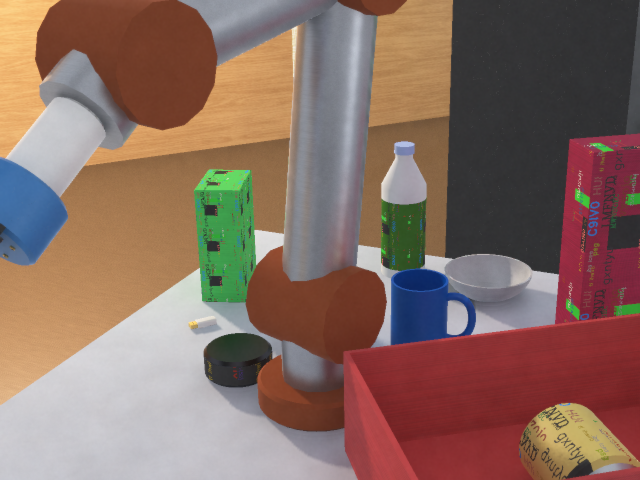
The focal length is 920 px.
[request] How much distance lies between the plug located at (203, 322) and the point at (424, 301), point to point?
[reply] Measured point to point, the plug located at (203, 322) and the point at (424, 301) are 0.32 m apart.
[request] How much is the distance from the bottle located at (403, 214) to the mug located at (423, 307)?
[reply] The actual distance between the bottle located at (403, 214) and the mug located at (423, 307) is close to 0.26 m.
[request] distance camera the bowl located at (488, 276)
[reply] The z-distance from the camera to the bowl located at (488, 276) is 1.39 m.
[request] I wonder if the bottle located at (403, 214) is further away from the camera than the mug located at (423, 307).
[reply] Yes
